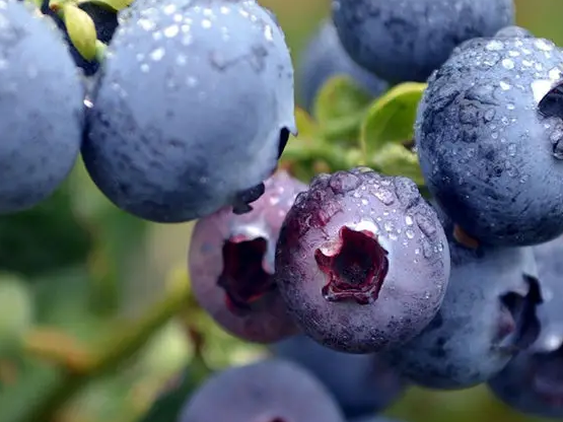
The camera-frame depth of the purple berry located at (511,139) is 112mm.
